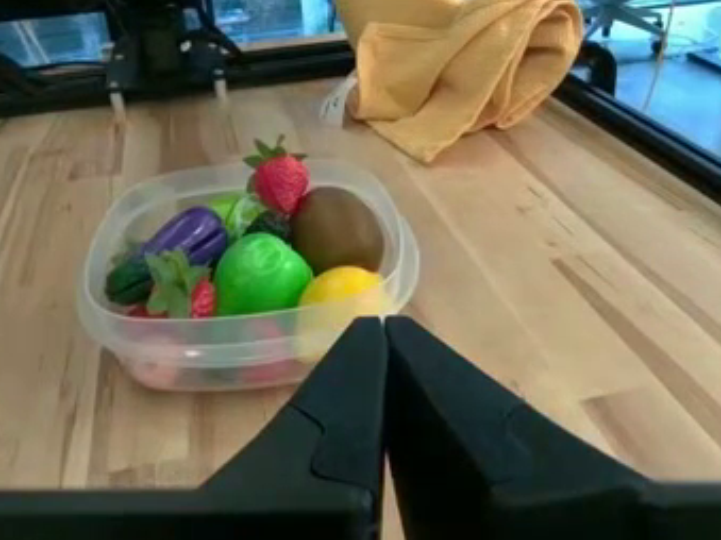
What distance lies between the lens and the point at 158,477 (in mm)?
295

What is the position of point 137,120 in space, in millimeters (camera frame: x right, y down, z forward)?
(-215, -145, 648)

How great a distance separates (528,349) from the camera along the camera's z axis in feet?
1.170

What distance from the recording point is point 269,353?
31.8 cm

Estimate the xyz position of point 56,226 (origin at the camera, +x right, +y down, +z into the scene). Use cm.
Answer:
(-21.6, -3.1, 47.8)

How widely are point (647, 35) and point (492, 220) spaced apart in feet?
12.471

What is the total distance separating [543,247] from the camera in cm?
43.7

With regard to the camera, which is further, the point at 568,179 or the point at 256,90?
the point at 256,90

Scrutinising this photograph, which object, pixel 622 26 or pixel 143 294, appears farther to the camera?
pixel 622 26

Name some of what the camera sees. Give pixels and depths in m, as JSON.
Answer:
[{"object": "produce", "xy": [249, 254], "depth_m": 0.344}]

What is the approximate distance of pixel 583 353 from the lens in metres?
0.354

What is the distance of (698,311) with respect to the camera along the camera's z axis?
0.380 meters

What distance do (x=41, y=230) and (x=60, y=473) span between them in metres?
0.231

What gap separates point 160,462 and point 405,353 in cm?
24.0

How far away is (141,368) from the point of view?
0.321m

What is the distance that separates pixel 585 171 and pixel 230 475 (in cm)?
50.4

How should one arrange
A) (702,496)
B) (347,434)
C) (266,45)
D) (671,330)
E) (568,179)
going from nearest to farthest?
(702,496)
(347,434)
(671,330)
(568,179)
(266,45)

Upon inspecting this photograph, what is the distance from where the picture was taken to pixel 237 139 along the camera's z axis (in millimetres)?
600
